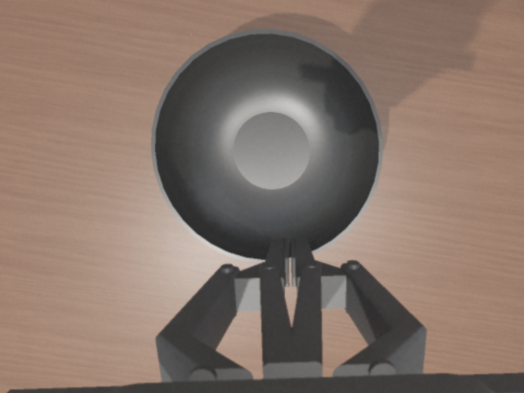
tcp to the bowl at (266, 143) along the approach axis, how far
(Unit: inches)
5.9 inches.
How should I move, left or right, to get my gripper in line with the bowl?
Left.
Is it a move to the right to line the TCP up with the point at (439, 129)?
Yes.
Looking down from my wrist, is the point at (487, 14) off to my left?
No.
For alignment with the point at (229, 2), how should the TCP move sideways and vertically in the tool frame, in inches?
Left by 1.9 inches, up by 6.2 inches.
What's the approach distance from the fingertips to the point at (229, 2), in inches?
6.2 inches.
